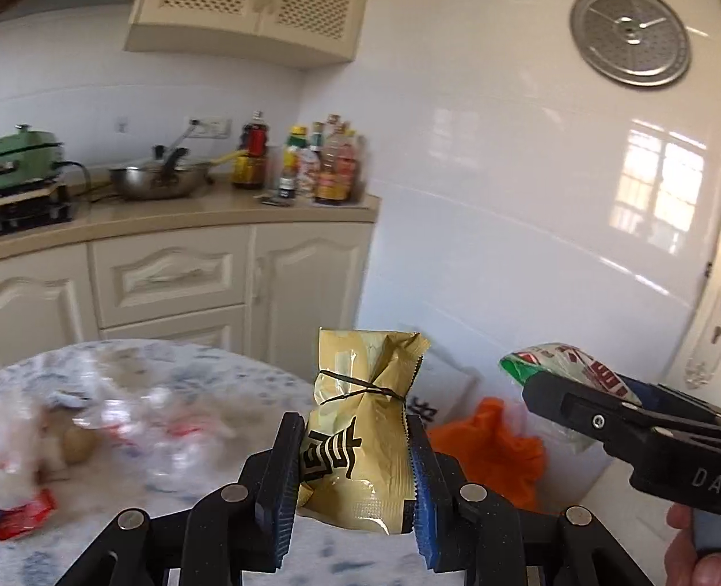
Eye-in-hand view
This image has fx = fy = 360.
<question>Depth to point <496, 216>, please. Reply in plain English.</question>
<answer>Depth: 80.8 centimetres.</answer>
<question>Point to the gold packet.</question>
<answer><360, 438></answer>
